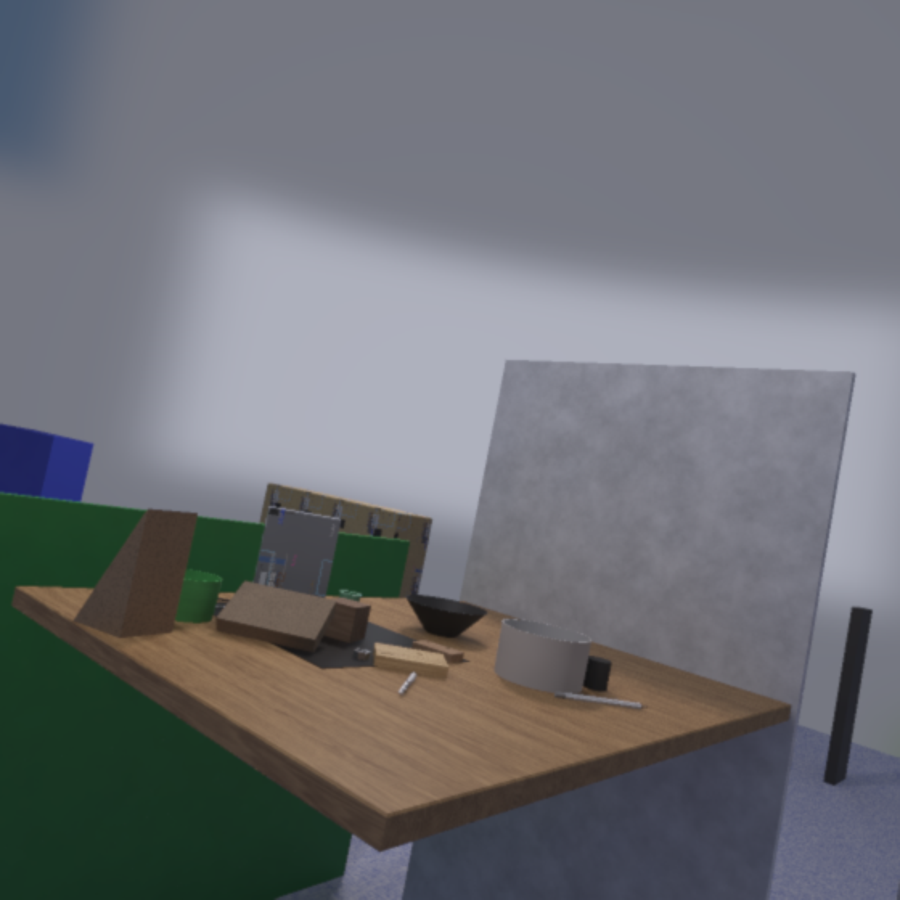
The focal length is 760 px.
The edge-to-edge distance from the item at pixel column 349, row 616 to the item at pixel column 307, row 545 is 5 cm.
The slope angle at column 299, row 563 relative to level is 90 deg.
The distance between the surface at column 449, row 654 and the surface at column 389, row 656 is 13 cm.
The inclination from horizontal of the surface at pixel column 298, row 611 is 27 deg.
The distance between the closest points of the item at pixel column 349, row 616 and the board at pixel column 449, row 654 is 7 cm.
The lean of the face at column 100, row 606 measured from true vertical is 0 deg.
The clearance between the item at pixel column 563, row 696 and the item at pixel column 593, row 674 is 7 cm.
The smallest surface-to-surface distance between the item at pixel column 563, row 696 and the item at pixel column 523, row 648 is 2 cm.
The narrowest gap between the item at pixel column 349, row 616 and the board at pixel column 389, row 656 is 5 cm.
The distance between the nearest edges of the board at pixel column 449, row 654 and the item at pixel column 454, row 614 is 9 cm.
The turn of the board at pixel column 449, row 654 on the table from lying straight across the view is 33 deg.
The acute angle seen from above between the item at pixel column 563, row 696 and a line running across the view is 13 deg.
